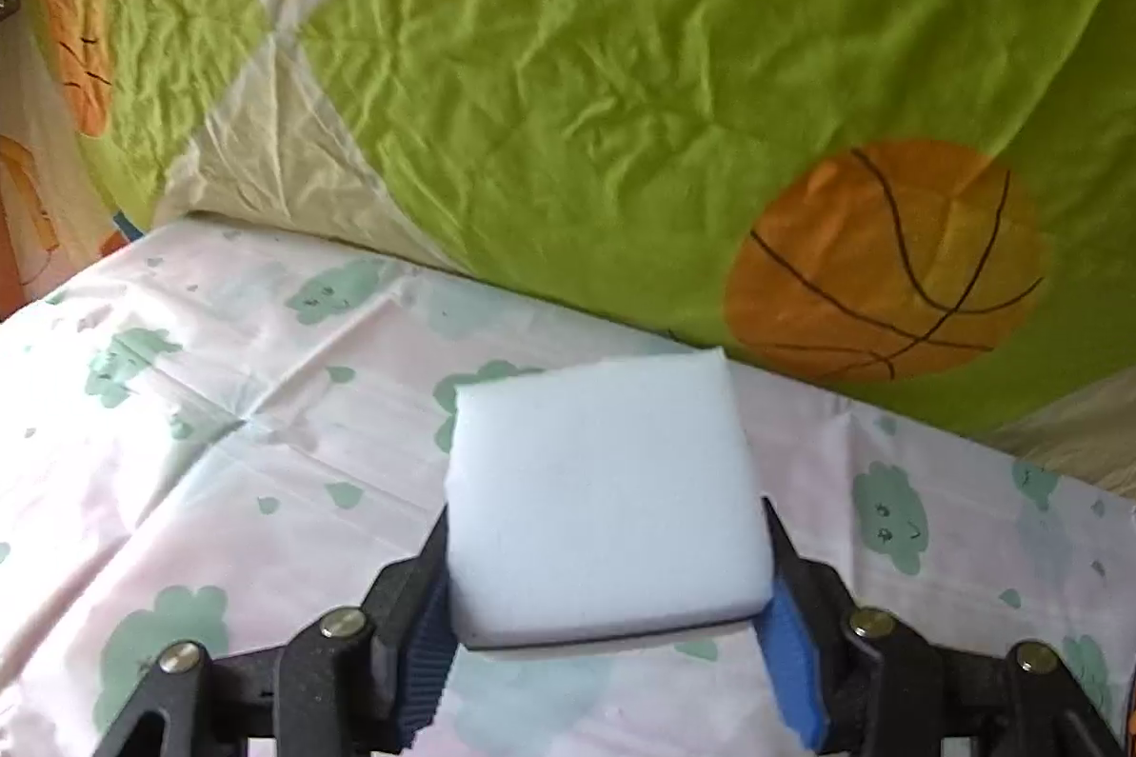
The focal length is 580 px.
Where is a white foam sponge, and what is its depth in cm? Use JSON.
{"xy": [601, 493], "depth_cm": 10.1}
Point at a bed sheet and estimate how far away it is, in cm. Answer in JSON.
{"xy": [204, 442], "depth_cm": 18.9}
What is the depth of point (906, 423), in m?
0.290
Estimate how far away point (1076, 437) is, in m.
0.277
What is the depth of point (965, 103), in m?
0.180
